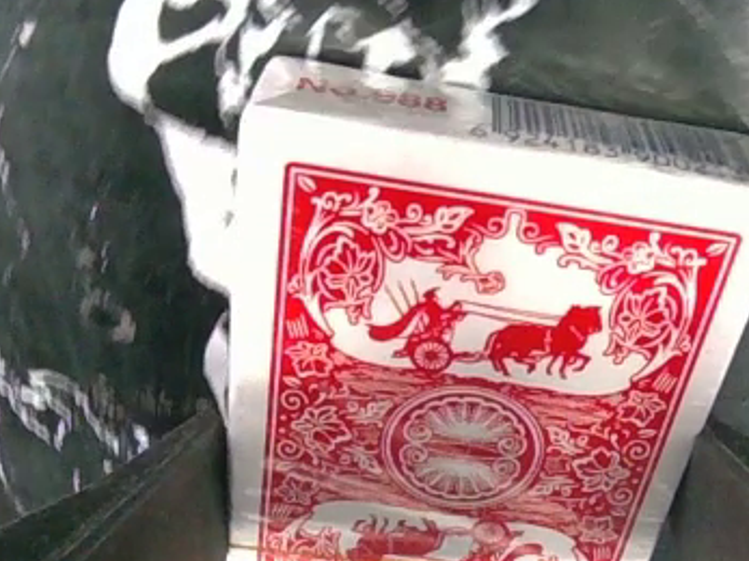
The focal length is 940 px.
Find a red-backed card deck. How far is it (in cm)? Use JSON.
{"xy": [506, 251], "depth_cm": 11.2}
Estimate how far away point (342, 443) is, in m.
0.129
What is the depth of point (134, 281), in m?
0.141
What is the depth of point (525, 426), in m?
0.127
